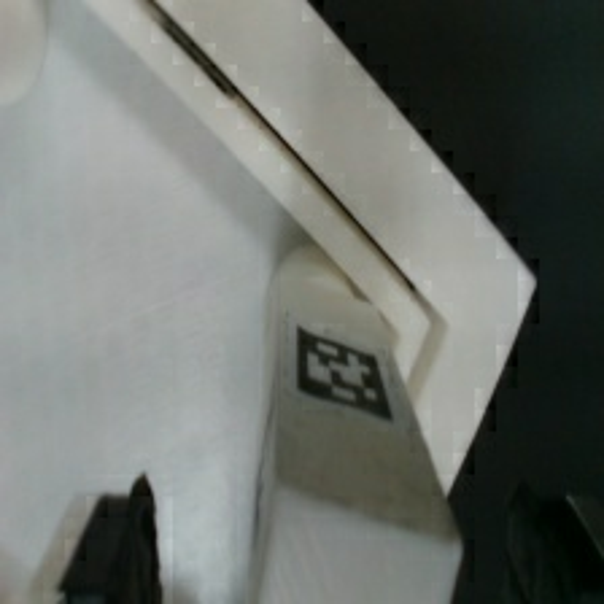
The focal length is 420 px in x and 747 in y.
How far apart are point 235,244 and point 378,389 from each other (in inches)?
2.85

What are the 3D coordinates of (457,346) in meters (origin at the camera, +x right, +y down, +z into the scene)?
(0.047, 0.009, 0.132)

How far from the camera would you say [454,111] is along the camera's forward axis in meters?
0.149

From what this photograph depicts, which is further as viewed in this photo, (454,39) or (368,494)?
(454,39)

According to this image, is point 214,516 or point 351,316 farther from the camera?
point 214,516

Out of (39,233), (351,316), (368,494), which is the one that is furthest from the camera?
(39,233)

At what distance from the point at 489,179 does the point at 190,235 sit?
107 millimetres

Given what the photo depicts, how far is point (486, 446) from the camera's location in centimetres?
17.2

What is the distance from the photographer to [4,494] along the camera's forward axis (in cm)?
15.9

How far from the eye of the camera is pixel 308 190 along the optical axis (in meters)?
0.121

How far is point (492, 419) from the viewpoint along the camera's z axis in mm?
170

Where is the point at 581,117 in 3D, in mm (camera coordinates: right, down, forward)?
(98, -36, 152)

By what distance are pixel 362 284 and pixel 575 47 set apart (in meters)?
0.092

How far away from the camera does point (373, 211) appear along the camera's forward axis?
0.123 meters

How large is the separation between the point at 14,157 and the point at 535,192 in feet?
0.588

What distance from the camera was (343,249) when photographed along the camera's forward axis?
4.92 inches

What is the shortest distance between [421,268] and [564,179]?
69 mm

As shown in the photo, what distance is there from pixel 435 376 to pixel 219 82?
0.081 m

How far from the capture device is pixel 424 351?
13.2 cm

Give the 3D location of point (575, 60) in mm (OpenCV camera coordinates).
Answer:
(94, -47, 149)

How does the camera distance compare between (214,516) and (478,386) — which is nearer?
(478,386)

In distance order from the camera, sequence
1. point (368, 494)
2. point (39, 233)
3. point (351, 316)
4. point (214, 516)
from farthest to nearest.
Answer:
point (214, 516)
point (39, 233)
point (351, 316)
point (368, 494)

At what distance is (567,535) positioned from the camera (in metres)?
0.074
